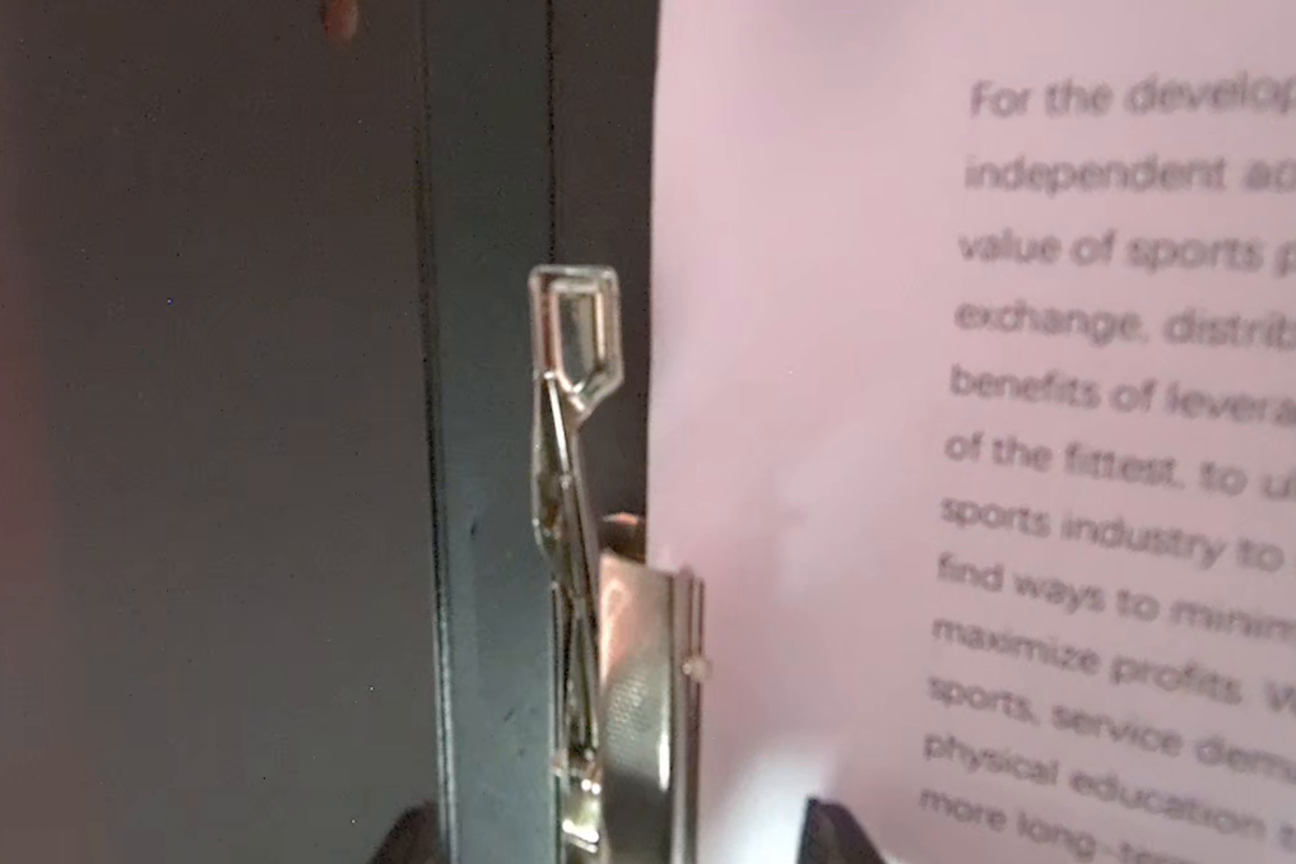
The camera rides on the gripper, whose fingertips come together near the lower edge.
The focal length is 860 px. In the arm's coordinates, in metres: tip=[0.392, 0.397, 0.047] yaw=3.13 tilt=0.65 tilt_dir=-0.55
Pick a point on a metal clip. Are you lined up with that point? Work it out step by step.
Metal clip: at (597, 613)
Going straight down, the gripper lands at: (707, 746)
Offset right in the image ≈ -0.016 m
Offset up in the image ≈ 0.015 m
Image right, in the arm's axes = (cos(yaw), sin(yaw)) = (cos(3.13), sin(3.13)) = (-1.000, 0.012)
Image up, in the arm's axes = (-sin(yaw), cos(yaw)) = (-0.012, -1.000)
Move = offset right * image right + offset up * image up = -0.016 * (-1.000, 0.012) + 0.015 * (-0.012, -1.000) = (0.016, -0.015) m
Goal = tip + move = (0.392, 0.397) + (0.016, -0.015) = (0.408, 0.382) m
Length of the move = sqrt(0.016^2 + (-0.015)^2) = 0.022 m
Lined up (within 0.02 m)? 0.022 >= 0.02, so no
